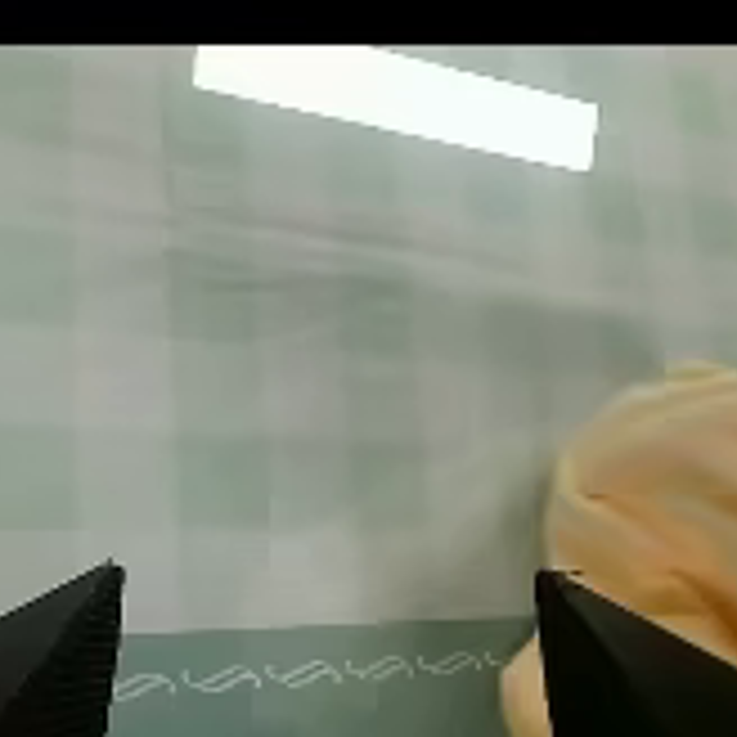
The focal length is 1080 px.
[request] How far is point [469, 640] from where the picture was taken (meters)?
[reply] 0.465 m
[request] please estimate depth for point [164, 429]
I need it in meters.
[reply] 0.426 m
[request] Estimate depth: point [514, 276]. I need it in meters.
[reply] 0.546 m
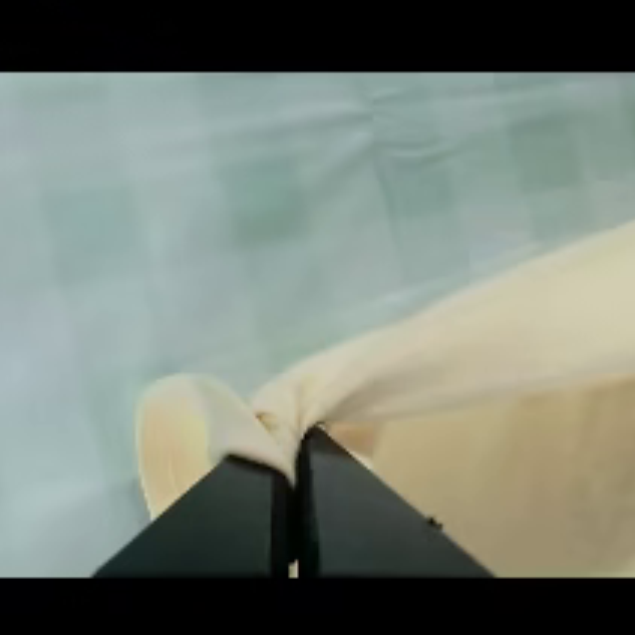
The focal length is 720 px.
[request] How far is point [248, 284] from where the picture was taken (meters)?
[reply] 0.336 m
[request] please estimate depth for point [473, 161]
I need it in meters.
[reply] 0.385 m
[request] Estimate depth: point [422, 194]. I need it in meters.
[reply] 0.372 m
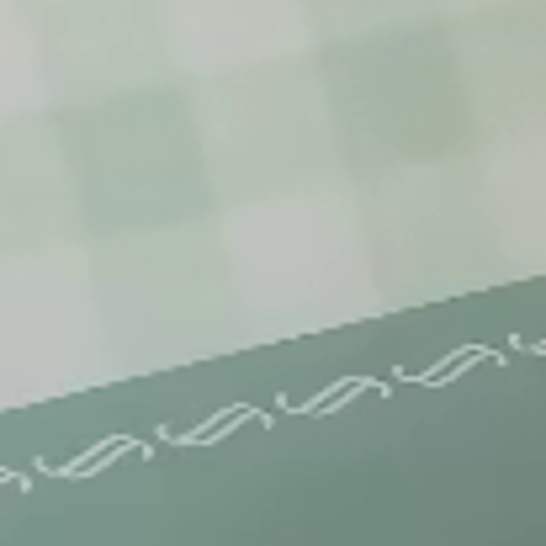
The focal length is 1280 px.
[request] How far is point [209, 188] from where the picture was taken (meters)?
[reply] 0.364 m
[request] please estimate depth for point [251, 50]
I need it in meters.
[reply] 0.373 m
[request] Estimate depth: point [151, 39]. I need it in meters.
[reply] 0.366 m
